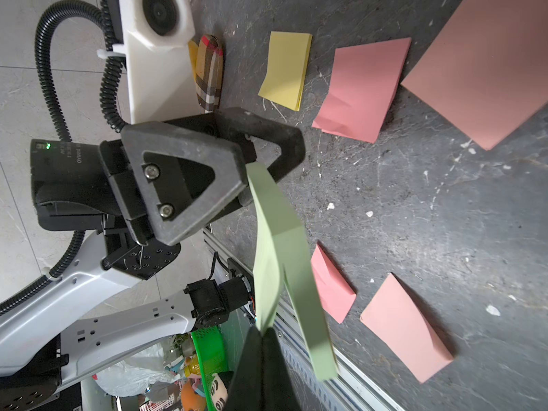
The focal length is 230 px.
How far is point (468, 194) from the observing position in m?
0.178

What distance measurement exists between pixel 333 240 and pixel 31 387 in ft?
1.356

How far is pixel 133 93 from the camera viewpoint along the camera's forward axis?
133mm

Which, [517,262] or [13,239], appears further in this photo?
[13,239]

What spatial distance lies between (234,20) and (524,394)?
0.535 m

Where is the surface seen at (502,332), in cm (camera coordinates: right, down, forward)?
(17.1, 8.8, 17.9)

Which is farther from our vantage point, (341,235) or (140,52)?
(341,235)

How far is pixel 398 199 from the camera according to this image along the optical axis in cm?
22.2

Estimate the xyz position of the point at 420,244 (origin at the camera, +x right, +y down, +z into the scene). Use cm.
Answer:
(13.3, 3.3, 21.4)

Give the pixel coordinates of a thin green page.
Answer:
[265,292]

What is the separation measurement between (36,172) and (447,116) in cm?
30.1

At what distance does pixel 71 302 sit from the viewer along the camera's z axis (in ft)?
0.795

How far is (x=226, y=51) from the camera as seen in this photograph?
0.434m

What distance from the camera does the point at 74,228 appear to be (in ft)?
0.565

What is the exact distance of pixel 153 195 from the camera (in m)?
0.127

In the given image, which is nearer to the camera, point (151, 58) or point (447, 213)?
point (151, 58)

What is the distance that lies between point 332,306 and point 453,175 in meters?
0.210

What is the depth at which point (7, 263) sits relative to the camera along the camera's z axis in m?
0.561
